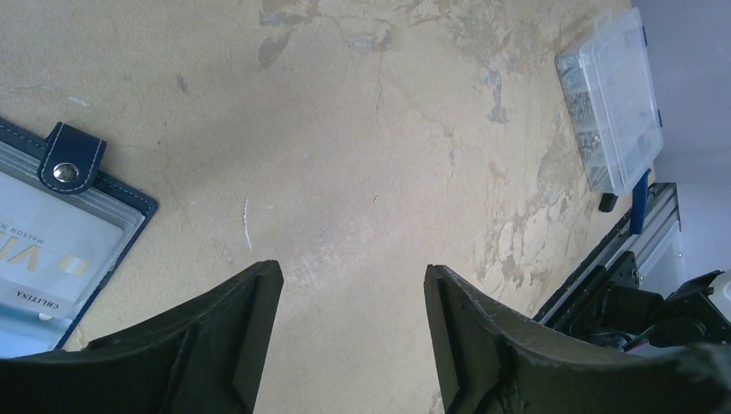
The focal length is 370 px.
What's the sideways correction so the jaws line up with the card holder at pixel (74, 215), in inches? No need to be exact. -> Left 6 in.
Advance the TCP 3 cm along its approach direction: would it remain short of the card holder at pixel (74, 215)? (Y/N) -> Y.
